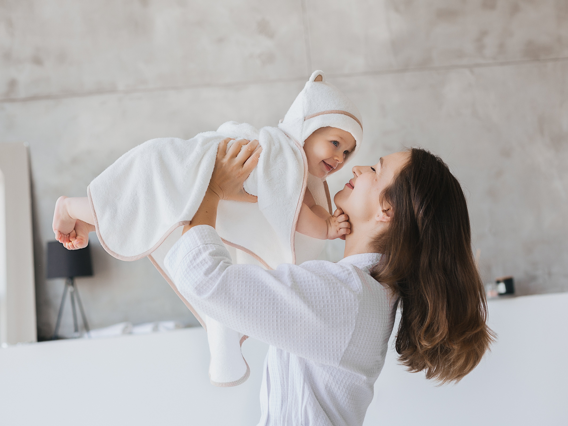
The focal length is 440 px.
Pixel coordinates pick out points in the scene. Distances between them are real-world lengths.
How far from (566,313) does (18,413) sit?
2.47 m

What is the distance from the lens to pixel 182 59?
2.74 meters

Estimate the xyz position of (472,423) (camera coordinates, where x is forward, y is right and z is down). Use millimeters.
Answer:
(1908, 808, 901)

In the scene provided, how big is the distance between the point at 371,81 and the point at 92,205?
7.11 ft

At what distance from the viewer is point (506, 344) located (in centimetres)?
196

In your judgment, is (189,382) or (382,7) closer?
(189,382)

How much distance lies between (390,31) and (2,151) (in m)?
2.48

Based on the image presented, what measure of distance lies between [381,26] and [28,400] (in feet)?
9.14

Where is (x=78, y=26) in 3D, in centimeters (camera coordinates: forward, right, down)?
(274, -128, -116)

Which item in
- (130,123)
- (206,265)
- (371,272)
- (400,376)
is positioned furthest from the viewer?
(130,123)

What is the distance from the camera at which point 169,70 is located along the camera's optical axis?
8.96ft

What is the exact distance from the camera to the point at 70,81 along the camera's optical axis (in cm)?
272

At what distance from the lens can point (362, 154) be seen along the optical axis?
8.86ft

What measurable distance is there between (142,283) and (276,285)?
1.95 metres

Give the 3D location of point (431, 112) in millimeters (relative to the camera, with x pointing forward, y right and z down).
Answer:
(2760, 913, -622)

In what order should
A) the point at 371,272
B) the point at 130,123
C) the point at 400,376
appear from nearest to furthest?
the point at 371,272 < the point at 400,376 < the point at 130,123

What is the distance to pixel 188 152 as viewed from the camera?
1.04 m

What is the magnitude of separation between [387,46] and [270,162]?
2.03 m

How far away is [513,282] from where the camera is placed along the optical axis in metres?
2.68

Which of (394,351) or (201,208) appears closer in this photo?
(201,208)

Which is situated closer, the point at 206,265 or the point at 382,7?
the point at 206,265

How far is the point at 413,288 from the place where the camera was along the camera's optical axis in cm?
101

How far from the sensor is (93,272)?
8.59ft
